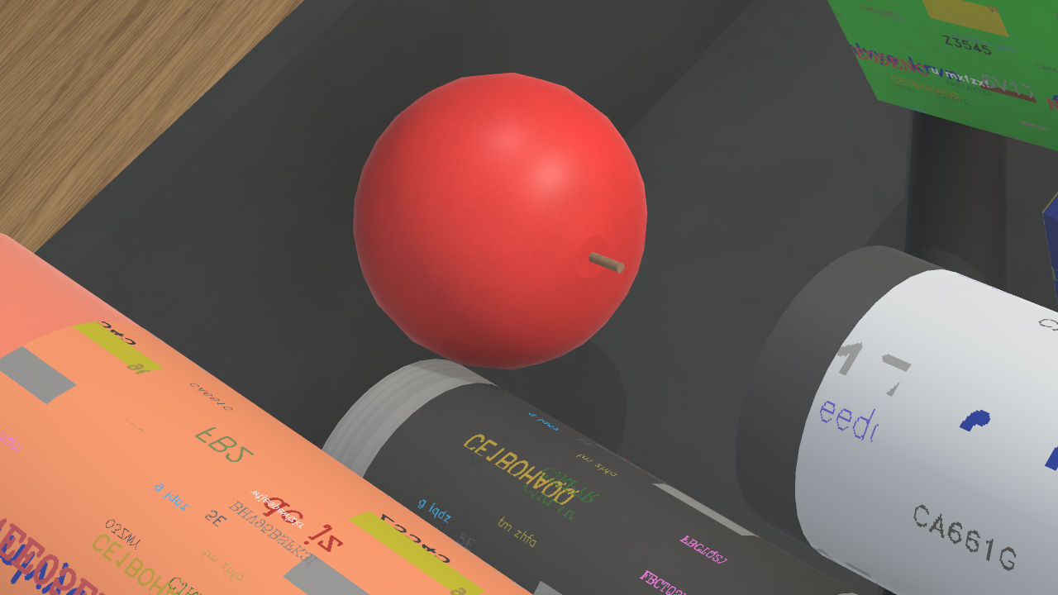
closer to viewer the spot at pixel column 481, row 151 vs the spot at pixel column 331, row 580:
spot at pixel column 331, row 580
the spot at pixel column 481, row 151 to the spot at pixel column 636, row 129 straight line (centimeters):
14
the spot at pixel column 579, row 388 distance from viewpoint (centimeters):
57
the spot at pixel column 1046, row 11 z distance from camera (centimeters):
44
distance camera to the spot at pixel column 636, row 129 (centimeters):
62
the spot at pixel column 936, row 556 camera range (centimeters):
36
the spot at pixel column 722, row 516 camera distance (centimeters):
47
